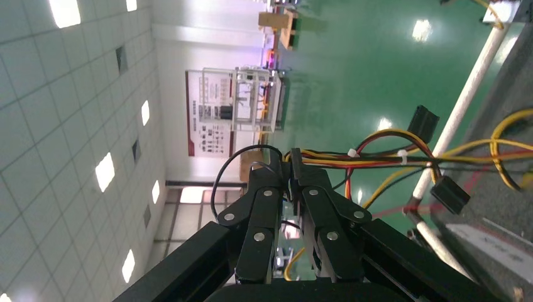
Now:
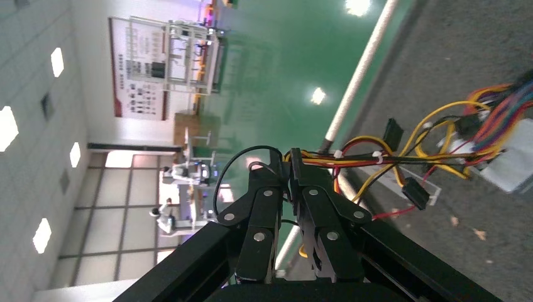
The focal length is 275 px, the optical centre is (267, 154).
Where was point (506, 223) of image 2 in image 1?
out of view
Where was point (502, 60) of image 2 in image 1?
out of view
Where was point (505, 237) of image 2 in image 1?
out of view
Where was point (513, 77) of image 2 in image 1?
out of view
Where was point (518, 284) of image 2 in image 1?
out of view
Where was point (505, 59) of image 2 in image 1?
out of view
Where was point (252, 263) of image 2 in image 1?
on the gripper
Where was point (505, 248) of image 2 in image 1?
out of view
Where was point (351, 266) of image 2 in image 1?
on the gripper
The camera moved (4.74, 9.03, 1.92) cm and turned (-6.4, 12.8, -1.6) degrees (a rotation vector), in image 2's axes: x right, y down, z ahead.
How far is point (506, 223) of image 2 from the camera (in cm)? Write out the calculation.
Match in image 1: out of view, so can't triangulate
Estimated depth ≈ 51.1 cm
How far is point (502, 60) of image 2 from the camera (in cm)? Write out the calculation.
Match in image 1: out of view, so can't triangulate
Estimated depth ≈ 53.0 cm
